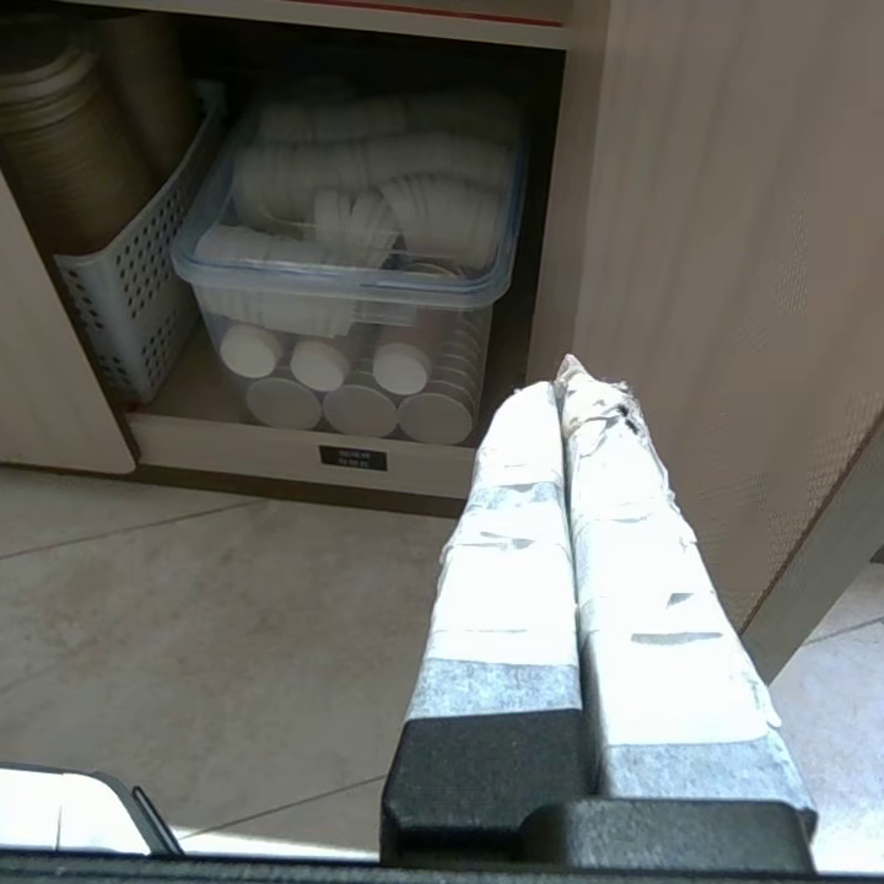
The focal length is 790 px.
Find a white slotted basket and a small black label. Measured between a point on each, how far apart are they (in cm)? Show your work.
White slotted basket: at (134, 305), depth: about 77.6 cm
Small black label: at (359, 458), depth: about 80.6 cm
Gap in the image plane: about 26.6 cm
Depth gap = 80.6 - 77.6 = 3.0 cm
Distance = sqrt(gap in the image plane^2 + depth gap^2) = sqrt(26.6^2 + 3.0^2) = 26.8 cm
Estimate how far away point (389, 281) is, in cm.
66.0
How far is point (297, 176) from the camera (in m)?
0.791
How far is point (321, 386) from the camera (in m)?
0.787
